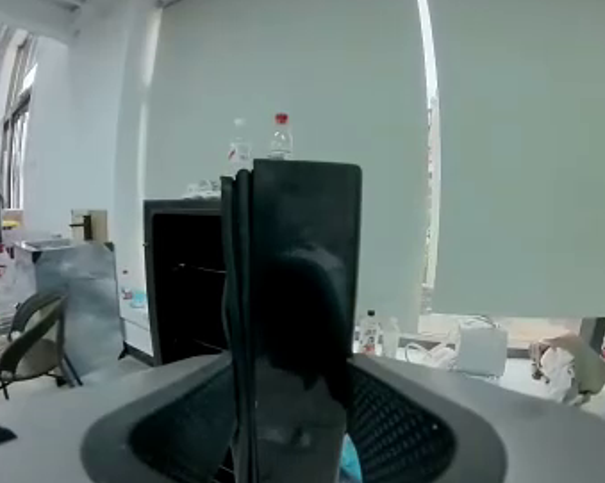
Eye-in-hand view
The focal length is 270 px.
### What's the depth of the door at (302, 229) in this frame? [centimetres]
approx. 9.2cm

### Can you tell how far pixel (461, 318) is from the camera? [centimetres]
approx. 104.5cm

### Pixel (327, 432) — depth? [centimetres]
approx. 10.6cm

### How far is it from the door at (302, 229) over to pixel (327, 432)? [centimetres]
approx. 9.0cm

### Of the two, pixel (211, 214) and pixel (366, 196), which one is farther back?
pixel (366, 196)

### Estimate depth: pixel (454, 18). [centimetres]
approx. 87.3cm

